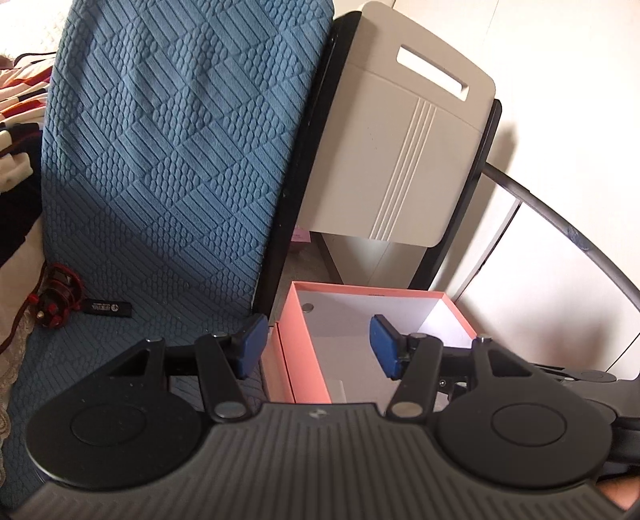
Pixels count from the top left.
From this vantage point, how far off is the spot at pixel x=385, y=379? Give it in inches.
Estimated at 18.1 in.
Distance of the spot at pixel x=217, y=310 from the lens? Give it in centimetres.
I'd say 45.0 cm.
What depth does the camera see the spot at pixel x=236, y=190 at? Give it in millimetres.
Around 371 mm.
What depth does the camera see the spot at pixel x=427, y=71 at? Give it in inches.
14.4 in.
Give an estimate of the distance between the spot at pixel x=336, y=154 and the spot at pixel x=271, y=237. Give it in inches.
My estimate is 5.6 in.
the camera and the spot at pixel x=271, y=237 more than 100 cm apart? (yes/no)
No
